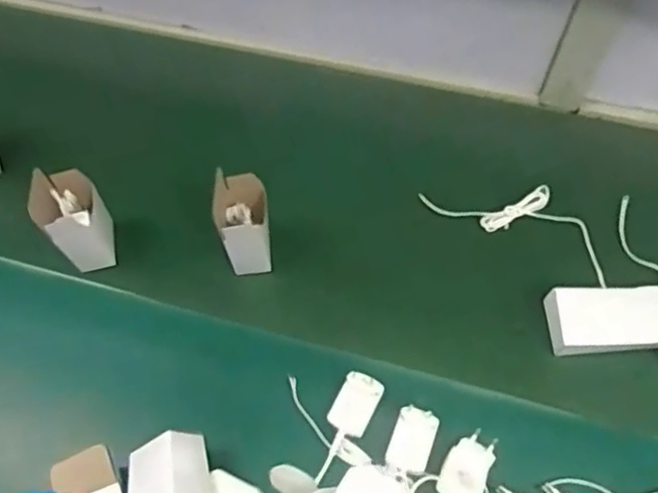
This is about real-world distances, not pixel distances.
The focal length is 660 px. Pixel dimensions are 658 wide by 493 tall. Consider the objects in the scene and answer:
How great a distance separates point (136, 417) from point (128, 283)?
0.164 meters

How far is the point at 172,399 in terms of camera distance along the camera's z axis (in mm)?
777

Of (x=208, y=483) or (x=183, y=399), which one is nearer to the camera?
(x=208, y=483)

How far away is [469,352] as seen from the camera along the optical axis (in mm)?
784

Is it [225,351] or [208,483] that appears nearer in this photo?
[208,483]

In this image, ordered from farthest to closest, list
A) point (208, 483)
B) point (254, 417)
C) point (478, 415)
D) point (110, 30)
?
point (110, 30) > point (254, 417) > point (478, 415) > point (208, 483)

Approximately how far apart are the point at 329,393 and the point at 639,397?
1.108 feet

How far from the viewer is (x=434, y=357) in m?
0.794

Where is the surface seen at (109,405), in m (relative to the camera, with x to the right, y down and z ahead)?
(-0.266, 0.192, 0.789)

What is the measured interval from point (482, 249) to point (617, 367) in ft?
0.638

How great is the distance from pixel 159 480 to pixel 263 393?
17.7cm

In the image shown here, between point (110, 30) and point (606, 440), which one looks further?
point (110, 30)

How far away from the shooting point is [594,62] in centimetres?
82.1

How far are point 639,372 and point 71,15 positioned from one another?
933 mm

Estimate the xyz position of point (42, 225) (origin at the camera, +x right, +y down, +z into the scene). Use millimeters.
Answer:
(-305, -23, 690)

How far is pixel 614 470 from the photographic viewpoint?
65.6cm

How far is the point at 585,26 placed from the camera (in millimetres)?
776

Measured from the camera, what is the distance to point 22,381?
791mm

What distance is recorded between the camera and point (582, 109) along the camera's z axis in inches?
34.79

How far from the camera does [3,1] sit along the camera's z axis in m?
1.032

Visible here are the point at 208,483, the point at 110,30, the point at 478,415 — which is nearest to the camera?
the point at 208,483

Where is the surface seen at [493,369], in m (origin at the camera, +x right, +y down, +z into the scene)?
(0.192, 0.144, 0.779)

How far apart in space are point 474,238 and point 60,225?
477 mm
